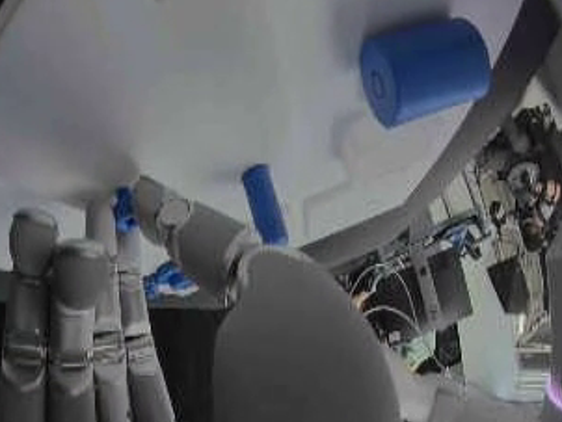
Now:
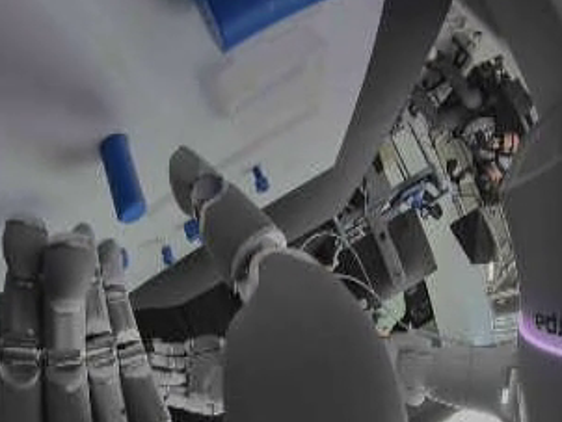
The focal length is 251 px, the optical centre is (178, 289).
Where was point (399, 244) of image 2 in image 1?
[437, 282]
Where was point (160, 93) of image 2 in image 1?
[301, 132]
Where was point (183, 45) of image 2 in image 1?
[336, 97]
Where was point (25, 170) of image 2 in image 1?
[161, 175]
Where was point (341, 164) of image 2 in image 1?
[408, 205]
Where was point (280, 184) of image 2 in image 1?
[349, 217]
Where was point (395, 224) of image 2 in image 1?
[435, 260]
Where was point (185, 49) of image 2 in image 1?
[336, 101]
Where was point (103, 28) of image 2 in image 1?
[287, 66]
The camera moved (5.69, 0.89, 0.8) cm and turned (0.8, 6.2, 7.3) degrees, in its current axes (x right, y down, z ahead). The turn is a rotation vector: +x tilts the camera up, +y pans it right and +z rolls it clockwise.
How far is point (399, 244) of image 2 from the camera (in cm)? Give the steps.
In image 1: (437, 282)
Lens distortion: too large to triangulate
Depth by eye ≈ 100.6 cm
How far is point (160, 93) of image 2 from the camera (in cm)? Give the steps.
In image 1: (301, 132)
Lens distortion: too large to triangulate
Depth by eye ≈ 12.2 cm
